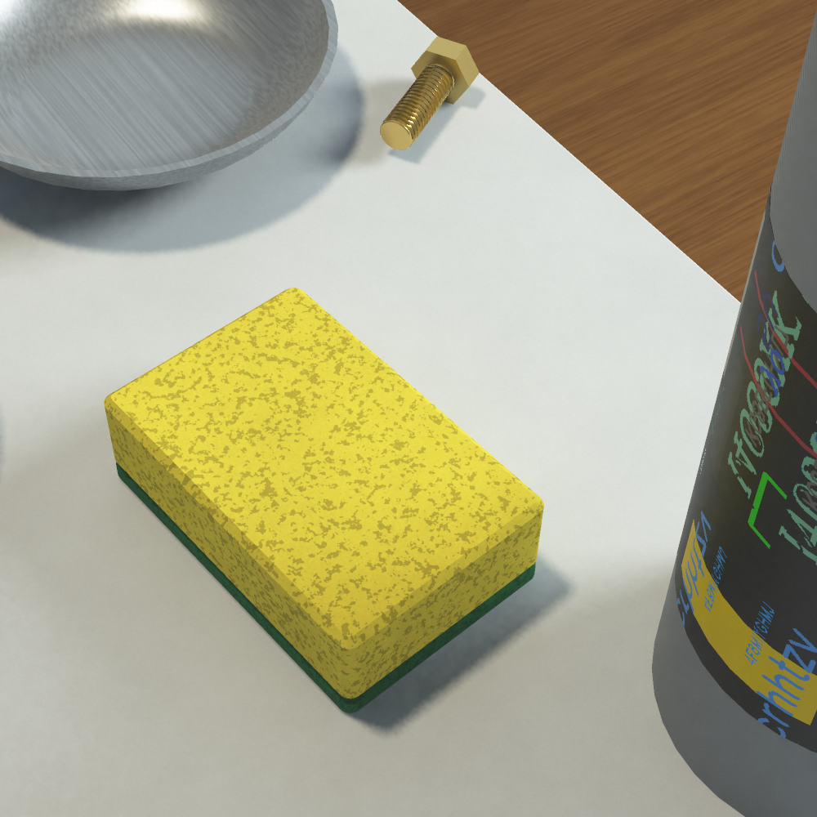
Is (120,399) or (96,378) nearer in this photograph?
(120,399)

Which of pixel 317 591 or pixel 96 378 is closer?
pixel 317 591

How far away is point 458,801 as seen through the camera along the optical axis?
0.379m

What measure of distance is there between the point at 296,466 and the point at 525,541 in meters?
0.060

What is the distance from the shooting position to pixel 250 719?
1.285 feet

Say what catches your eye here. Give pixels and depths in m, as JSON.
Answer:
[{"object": "bolt", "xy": [429, 91], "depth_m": 0.525}]

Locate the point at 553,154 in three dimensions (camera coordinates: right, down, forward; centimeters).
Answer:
(4.8, -8.3, 52.7)

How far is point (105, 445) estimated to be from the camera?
445mm

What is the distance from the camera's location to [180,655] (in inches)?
15.85

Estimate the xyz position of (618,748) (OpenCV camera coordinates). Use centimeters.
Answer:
(5.1, 8.2, 38.8)

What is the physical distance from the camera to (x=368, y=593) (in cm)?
37.7

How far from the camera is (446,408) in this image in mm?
456

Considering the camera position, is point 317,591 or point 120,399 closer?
point 317,591

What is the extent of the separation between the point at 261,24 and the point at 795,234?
0.320m

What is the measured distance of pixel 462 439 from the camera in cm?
40.7

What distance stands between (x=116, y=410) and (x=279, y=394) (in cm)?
4.2

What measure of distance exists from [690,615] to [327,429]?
106 mm

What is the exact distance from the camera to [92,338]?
0.471 meters
